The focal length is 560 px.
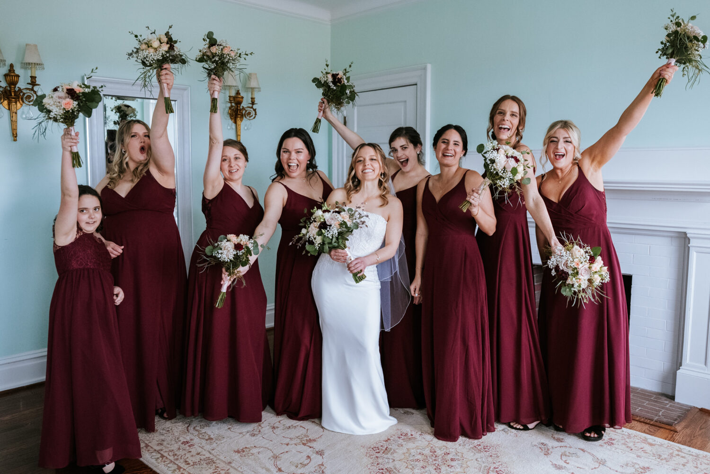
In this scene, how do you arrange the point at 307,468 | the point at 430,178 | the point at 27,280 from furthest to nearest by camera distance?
the point at 27,280, the point at 430,178, the point at 307,468

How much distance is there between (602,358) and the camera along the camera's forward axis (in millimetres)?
3381

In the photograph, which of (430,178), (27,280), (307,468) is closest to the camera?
(307,468)

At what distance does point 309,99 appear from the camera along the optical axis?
643 cm

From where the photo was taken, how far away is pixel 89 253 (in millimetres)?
3000

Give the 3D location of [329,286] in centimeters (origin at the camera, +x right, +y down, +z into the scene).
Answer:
(-16, 31, 353)

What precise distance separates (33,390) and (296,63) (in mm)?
4152

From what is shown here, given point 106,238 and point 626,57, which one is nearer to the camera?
point 106,238

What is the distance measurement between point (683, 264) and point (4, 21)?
546 centimetres

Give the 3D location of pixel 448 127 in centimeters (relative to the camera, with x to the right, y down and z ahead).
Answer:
(59, -69, 352)

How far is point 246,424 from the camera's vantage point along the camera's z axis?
3.71m

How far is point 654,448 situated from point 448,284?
159cm

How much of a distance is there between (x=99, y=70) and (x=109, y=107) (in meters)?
0.31

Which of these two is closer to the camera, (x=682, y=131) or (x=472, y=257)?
(x=472, y=257)

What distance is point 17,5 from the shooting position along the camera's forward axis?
14.0 feet

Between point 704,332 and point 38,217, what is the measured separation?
205 inches

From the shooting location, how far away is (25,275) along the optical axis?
14.7 ft

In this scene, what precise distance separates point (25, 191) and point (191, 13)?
7.45 feet

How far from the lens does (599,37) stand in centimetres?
446

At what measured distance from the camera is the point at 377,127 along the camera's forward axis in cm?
625

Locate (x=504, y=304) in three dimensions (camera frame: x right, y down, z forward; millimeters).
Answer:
(950, 425, 3525)

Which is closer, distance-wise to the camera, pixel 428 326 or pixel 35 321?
pixel 428 326

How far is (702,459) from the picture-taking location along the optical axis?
325cm
